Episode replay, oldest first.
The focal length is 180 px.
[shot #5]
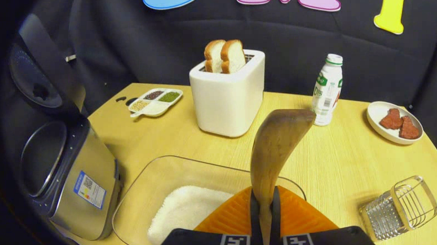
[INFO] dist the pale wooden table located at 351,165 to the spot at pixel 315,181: 9 cm
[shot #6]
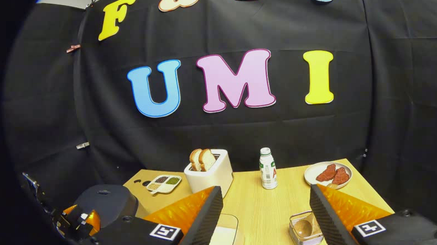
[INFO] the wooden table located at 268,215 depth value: 51 cm
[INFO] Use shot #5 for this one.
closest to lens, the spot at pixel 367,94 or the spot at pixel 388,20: the spot at pixel 388,20
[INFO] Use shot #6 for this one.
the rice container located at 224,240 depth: 41 cm
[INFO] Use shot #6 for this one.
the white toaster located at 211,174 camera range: 61 cm
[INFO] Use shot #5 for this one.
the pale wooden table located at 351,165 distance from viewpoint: 28 cm
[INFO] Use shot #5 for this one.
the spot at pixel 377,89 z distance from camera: 51 cm
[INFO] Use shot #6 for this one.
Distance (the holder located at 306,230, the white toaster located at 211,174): 38 cm
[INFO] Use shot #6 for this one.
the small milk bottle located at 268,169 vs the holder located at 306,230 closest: the holder
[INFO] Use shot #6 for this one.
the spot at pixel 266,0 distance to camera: 70 cm
